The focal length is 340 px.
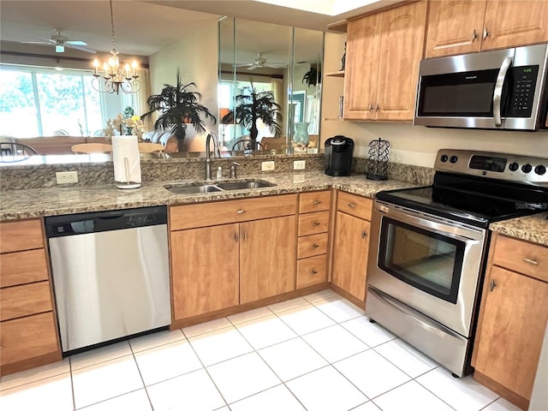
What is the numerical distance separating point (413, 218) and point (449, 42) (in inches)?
41.9

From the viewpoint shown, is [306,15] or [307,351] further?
[306,15]

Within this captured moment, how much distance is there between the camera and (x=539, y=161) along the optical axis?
1858 mm

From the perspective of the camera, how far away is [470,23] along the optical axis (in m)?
1.89

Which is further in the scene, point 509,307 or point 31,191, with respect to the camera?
point 31,191

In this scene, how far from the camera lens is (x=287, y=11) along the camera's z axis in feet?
8.06

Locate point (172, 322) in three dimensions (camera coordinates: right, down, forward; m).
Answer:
(-0.66, 0.76, 2.20)

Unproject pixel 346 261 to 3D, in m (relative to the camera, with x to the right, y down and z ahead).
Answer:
(0.55, 0.43, 2.59)

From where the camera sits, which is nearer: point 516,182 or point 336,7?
point 516,182

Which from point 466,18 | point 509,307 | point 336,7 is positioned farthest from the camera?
point 336,7

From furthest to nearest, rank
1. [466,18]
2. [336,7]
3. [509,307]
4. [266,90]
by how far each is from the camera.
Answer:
[266,90], [336,7], [466,18], [509,307]

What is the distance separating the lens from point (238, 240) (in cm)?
229

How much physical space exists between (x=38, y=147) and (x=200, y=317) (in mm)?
2208

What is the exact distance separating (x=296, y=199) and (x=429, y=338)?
1.20 metres

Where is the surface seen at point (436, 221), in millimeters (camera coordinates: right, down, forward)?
(874, 85, 1835)

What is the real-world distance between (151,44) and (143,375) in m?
3.21

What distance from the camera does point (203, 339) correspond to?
7.13 feet

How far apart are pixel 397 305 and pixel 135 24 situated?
3468 millimetres

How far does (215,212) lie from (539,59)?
1.86m

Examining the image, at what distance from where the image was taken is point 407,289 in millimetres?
2057

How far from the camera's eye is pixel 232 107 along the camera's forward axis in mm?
3498

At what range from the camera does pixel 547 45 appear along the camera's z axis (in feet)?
5.14

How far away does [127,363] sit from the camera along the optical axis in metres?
1.93
